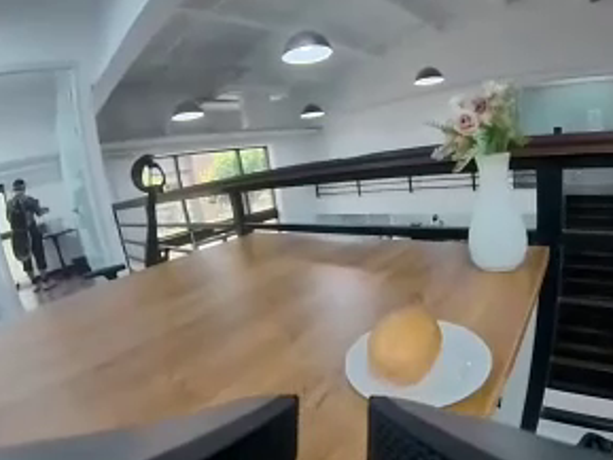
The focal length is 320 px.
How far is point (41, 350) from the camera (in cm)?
46.1
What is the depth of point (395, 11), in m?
4.367
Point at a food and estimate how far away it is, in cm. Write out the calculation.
Location: (406, 342)
Endpoints: (377, 372), (433, 317)
Size in pixels = sqrt((433 - 377)^2 + (372 - 317)^2) = 78 px
Physical size: about 7.8 cm
Depth = focal length * physical size / size in pixels = 320 * 7.8 / 78 = 32.0 cm
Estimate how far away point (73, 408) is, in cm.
31.2
